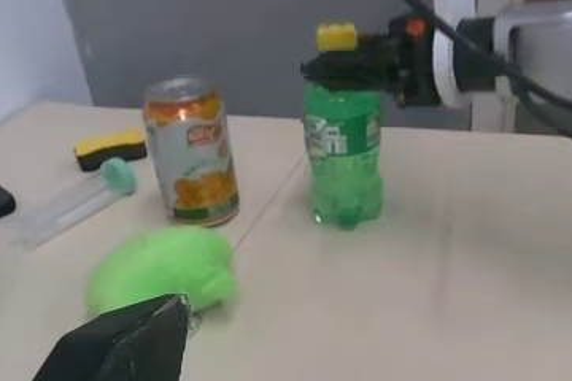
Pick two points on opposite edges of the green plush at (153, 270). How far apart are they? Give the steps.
Physical span ≈ 9.1 cm
Endpoints: (91, 275), (228, 265)
Span in the image = √((228 − 91)² + (275 − 265)²) = 137 px
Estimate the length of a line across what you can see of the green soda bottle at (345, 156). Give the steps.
Physical span ≈ 5.2 cm
Endpoints: (309, 157), (377, 156)
Span in the image = √((377 − 309)² + (157 − 156)²) = 68 px
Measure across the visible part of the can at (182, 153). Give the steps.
Physical span ≈ 6.2 cm
Endpoints: (153, 158), (230, 145)
Span in the image = √((230 − 153)² + (158 − 145)²) = 78 px
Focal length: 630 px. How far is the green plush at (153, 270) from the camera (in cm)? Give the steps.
Depth = focal length × physical span ÷ span in the image = 630 × 9.1 ÷ 137 = 41.8 cm
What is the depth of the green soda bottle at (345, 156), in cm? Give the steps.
Depth = focal length × physical span ÷ span in the image = 630 × 5.2 ÷ 68 = 48.2 cm
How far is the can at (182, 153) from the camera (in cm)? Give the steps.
Depth = focal length × physical span ÷ span in the image = 630 × 6.2 ÷ 78 = 50.1 cm
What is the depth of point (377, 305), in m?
0.43
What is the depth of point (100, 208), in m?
0.57
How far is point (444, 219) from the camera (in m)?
0.52
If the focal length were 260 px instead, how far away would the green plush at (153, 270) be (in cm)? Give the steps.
Depth = focal length × physical span ÷ span in the image = 260 × 9.1 ÷ 137 = 17.3 cm
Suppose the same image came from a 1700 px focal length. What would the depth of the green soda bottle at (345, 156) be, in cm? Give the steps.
Depth = focal length × physical span ÷ span in the image = 1700 × 5.2 ÷ 68 = 130.0 cm
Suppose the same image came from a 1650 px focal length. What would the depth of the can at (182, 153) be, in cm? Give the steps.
Depth = focal length × physical span ÷ span in the image = 1650 × 6.2 ÷ 78 = 131.2 cm
